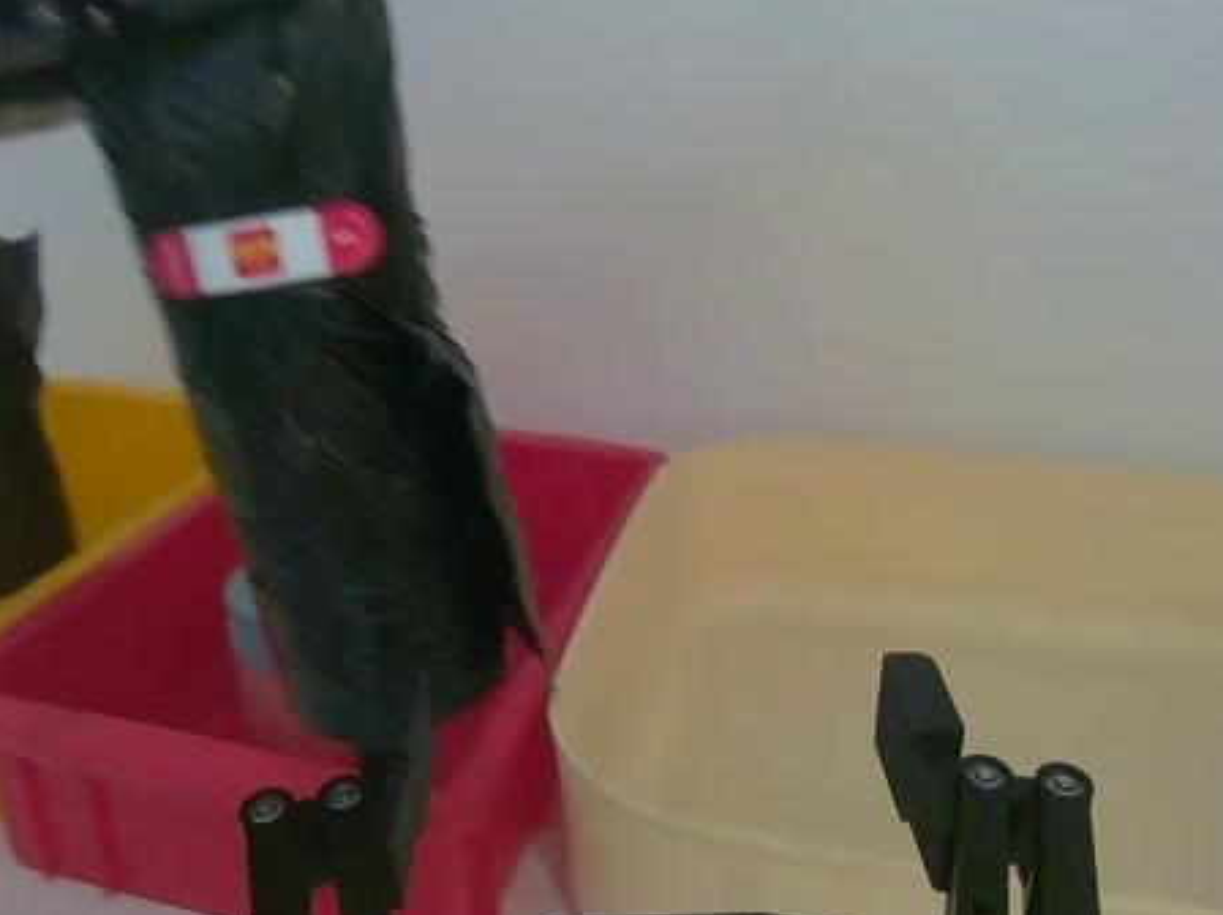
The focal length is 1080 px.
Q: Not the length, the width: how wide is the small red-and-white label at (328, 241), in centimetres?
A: 1.0 cm
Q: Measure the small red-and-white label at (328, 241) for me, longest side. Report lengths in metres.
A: 0.036 m
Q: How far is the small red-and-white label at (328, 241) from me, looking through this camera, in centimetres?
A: 15.5 cm
